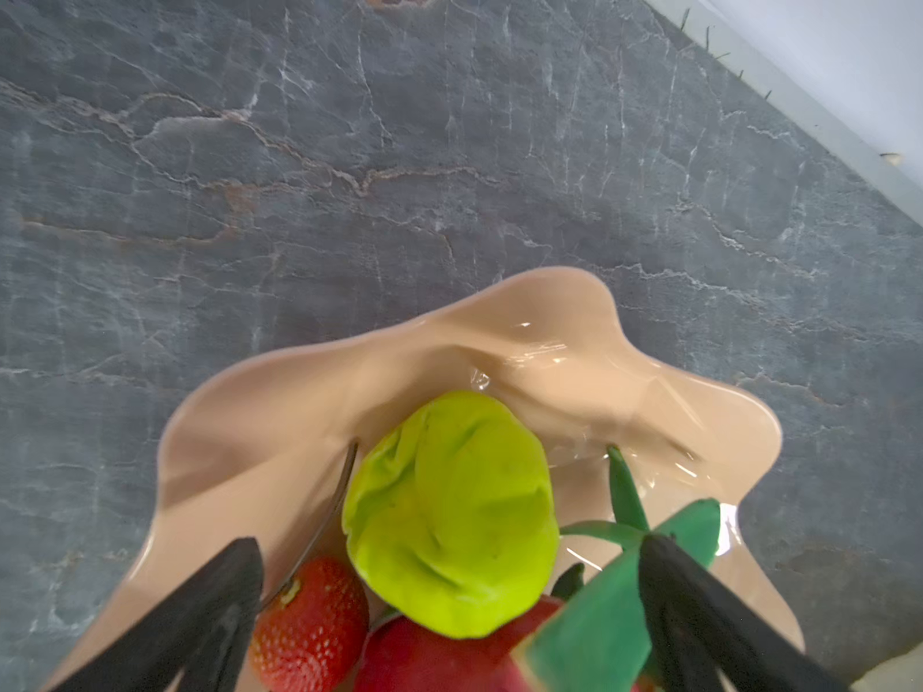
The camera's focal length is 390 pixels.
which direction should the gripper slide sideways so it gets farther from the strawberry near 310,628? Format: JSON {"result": "right"}
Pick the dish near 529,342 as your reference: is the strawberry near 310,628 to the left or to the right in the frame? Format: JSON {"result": "left"}
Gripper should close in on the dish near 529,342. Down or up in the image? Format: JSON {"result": "up"}
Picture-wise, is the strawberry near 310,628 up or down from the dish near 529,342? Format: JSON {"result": "down"}
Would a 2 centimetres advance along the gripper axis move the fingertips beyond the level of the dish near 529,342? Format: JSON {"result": false}
